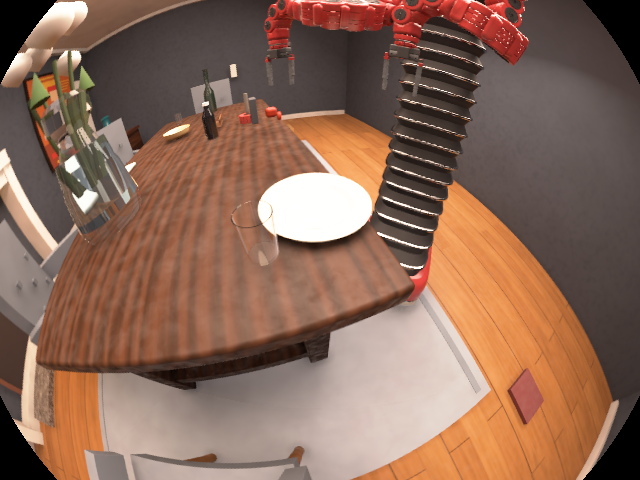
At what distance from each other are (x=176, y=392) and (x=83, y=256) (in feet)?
2.664

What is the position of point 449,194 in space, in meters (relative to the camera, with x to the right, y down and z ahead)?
(1.367, -0.480, 1.946)

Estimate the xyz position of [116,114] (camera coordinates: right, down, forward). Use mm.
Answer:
(-3901, -2406, 2248)

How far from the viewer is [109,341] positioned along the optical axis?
0.784ft

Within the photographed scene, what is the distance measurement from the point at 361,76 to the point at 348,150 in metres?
1.969

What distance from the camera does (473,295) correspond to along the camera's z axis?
1.140 meters

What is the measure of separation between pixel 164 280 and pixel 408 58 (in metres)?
0.785

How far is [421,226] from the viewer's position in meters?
0.930

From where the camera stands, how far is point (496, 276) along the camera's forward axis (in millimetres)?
1225

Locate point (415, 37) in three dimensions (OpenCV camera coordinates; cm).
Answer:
(25.4, -53.8, 34.6)

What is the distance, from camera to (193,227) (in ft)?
1.497

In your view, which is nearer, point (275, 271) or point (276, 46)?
point (275, 271)

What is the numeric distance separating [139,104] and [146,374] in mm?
4496

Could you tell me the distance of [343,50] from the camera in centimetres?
309.8

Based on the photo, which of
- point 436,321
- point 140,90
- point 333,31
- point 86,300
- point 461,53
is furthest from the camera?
point 333,31

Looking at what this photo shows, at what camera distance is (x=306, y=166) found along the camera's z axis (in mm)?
644

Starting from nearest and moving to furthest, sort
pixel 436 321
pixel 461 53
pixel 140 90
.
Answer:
pixel 461 53 < pixel 436 321 < pixel 140 90

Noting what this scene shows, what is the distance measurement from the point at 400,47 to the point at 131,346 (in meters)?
0.893

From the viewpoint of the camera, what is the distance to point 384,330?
1018 millimetres

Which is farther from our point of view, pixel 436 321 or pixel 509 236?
pixel 509 236

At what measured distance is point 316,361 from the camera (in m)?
0.911

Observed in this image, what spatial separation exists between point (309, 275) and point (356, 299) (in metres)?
0.091

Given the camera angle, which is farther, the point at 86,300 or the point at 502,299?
the point at 502,299
